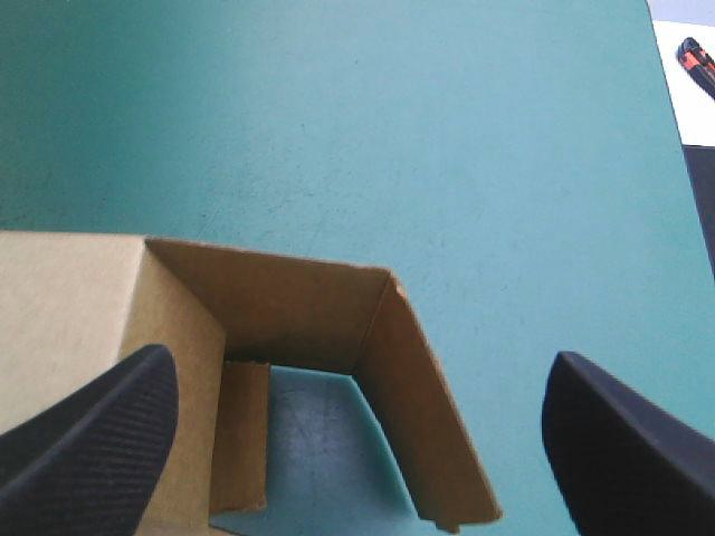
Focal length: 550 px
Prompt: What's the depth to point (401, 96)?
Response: 50.8 cm

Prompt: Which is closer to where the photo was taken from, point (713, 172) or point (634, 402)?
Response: Point (634, 402)

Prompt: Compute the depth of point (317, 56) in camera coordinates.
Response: 51.7 cm

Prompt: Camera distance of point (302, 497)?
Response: 36.6 cm

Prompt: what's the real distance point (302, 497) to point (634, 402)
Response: 31.4 cm

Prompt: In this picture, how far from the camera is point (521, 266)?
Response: 45.0 cm

